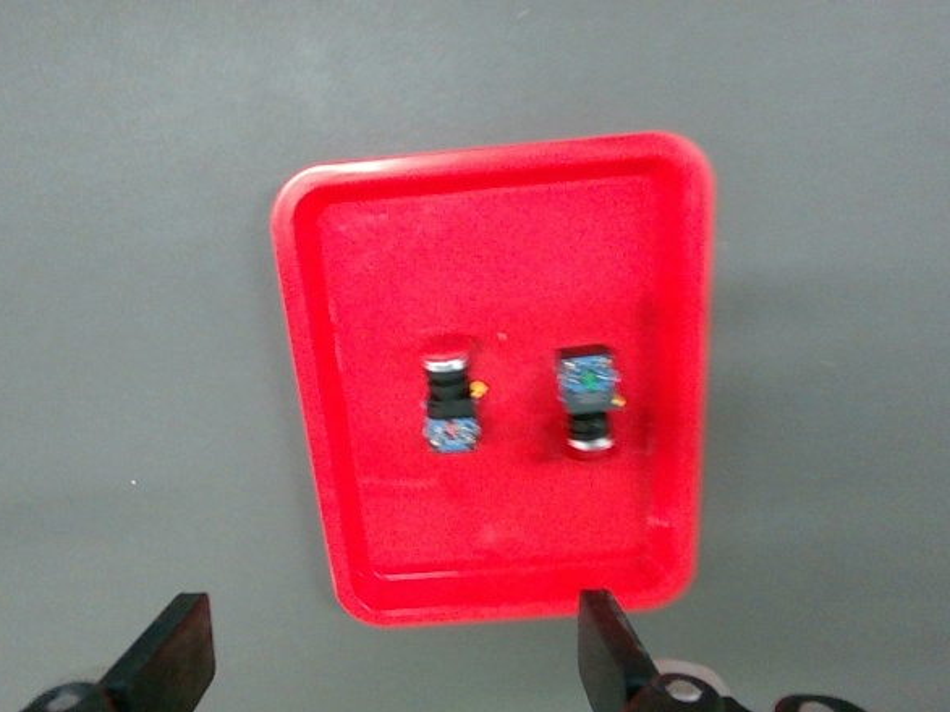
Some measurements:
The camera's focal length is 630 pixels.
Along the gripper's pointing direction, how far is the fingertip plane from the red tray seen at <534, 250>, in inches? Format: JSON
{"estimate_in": 10.1}
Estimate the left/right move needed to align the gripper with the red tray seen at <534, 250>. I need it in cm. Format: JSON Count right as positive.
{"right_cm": 7.4}
